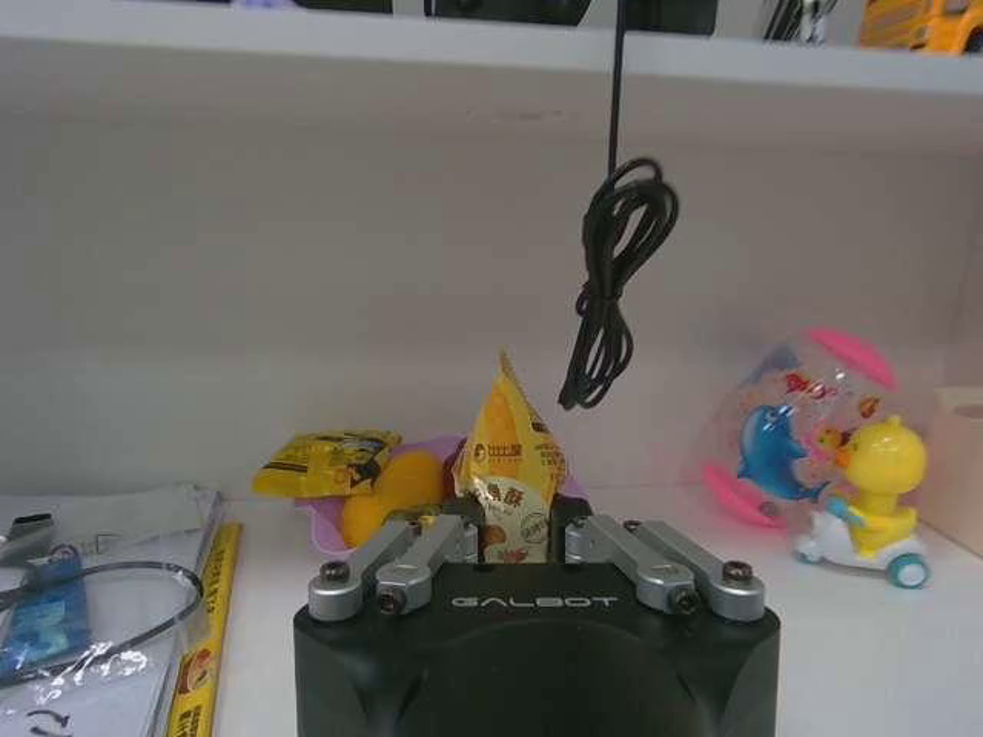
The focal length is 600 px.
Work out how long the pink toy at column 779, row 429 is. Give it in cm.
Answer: Approx. 17.9 centimetres.
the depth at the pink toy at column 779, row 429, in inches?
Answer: Approx. 19.0 inches.
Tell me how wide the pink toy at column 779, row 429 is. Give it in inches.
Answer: Approx. 3.8 inches.
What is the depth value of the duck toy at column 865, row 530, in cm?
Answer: Approx. 44.4 centimetres.
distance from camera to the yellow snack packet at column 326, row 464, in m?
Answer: Approx. 0.462 metres.
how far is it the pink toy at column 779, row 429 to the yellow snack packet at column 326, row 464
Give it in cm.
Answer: Approx. 36.1 centimetres.
